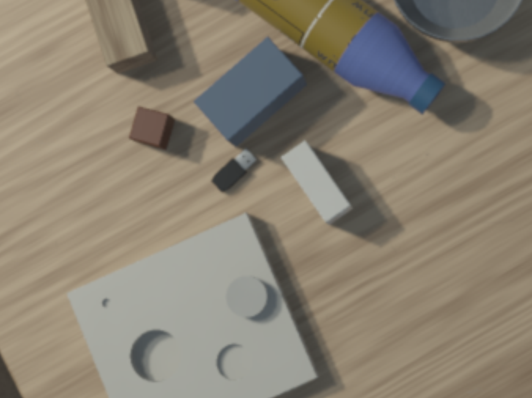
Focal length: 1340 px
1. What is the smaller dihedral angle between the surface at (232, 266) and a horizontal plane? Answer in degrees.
0 deg
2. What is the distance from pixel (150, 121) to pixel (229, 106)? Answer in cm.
6.5 cm
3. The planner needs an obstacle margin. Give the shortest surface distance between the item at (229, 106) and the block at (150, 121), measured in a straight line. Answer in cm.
2.2 cm
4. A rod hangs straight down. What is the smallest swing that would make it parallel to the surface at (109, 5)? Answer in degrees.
90 deg
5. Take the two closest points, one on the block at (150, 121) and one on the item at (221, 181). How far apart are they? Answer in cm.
4.3 cm
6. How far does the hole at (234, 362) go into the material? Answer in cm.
0.5 cm
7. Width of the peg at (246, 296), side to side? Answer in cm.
3.0 cm
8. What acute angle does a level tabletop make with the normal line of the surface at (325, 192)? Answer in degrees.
90 deg
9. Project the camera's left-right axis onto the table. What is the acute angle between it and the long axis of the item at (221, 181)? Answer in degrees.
43 deg
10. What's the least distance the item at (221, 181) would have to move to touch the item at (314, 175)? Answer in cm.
2.2 cm
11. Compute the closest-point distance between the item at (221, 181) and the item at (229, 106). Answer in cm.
0.6 cm
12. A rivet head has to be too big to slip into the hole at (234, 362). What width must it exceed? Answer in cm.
2.6 cm
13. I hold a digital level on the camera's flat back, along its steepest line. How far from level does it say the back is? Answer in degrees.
6 deg
